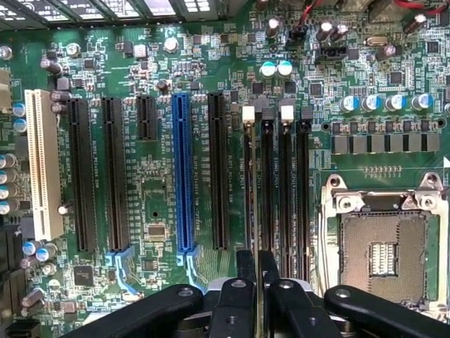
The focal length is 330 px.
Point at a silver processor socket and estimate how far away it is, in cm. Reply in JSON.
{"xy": [387, 248], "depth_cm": 19.2}
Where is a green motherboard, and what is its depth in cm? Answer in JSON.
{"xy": [156, 198], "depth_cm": 19.7}
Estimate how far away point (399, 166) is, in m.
0.190
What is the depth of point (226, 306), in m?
0.094
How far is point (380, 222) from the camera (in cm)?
19.1
